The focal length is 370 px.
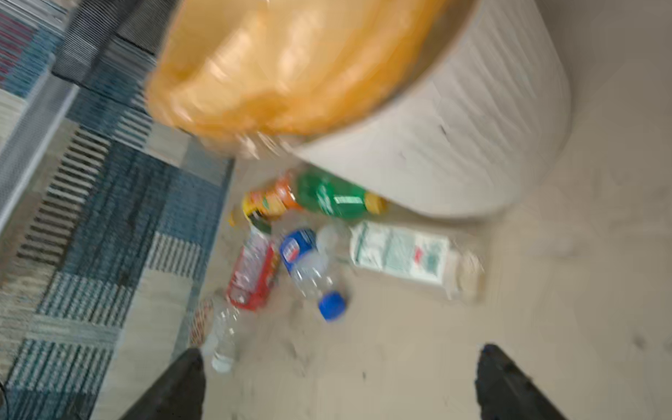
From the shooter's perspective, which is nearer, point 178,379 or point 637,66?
point 178,379

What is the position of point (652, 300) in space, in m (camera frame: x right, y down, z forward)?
(0.223, 0.058, 0.269)

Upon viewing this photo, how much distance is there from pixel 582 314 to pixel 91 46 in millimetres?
735

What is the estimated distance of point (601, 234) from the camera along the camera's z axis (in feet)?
0.99

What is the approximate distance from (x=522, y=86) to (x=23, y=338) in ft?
2.63

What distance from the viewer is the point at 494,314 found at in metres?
0.34

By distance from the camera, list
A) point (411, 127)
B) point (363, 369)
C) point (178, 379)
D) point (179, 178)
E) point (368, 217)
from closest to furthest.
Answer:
point (178, 379) → point (411, 127) → point (363, 369) → point (368, 217) → point (179, 178)

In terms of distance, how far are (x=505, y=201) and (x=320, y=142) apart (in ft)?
0.67

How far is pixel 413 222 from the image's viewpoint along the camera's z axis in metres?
0.44

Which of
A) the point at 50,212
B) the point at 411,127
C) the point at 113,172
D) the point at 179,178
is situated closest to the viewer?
the point at 411,127

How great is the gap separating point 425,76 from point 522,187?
184 millimetres

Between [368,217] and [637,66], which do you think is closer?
[637,66]

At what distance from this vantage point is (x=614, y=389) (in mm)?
273

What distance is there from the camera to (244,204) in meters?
0.63

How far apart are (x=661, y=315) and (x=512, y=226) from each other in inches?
4.68

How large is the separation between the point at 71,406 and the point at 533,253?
76.6 cm

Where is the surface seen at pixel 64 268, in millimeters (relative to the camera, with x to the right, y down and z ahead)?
(-486, 93, 686)

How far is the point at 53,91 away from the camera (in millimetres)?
646

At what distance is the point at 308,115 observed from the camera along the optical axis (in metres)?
0.20

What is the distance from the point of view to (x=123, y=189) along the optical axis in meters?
0.76

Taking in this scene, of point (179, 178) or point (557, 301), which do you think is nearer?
point (557, 301)

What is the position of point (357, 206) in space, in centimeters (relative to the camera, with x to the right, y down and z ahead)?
(2.6, -0.7, 45.5)

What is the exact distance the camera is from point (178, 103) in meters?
0.22
